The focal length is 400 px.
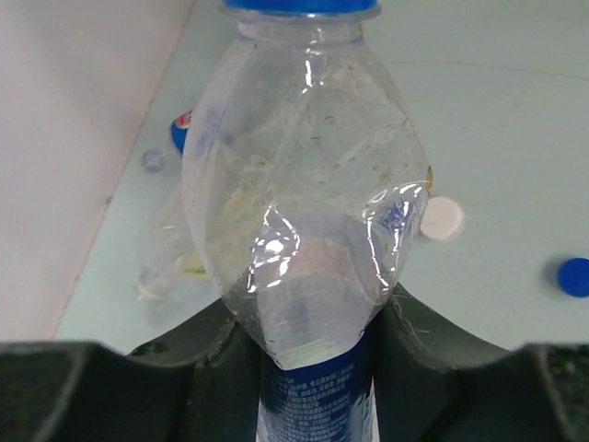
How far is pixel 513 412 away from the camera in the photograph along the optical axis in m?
0.04

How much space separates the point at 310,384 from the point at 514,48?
0.37m

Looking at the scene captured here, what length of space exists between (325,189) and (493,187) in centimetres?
29.8

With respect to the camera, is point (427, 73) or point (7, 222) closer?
point (427, 73)

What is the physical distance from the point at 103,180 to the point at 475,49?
0.57 meters

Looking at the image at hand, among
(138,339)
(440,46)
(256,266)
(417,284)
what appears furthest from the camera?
(138,339)

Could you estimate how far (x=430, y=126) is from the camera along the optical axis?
37.5cm

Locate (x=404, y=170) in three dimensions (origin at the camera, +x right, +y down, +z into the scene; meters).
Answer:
(0.027, -0.012, 0.095)

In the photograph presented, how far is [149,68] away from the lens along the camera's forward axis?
2.106ft

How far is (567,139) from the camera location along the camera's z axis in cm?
30.6

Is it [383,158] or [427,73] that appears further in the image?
[427,73]

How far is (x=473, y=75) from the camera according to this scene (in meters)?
0.36

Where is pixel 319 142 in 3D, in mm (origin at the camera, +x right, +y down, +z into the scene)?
(5, -17, 84)

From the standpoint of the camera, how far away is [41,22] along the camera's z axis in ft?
1.73

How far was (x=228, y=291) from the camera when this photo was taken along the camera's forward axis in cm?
8.4

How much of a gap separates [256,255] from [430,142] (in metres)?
0.33

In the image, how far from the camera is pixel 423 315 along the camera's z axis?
0.296ft

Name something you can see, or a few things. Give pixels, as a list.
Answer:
- clear bottle (303, 184)
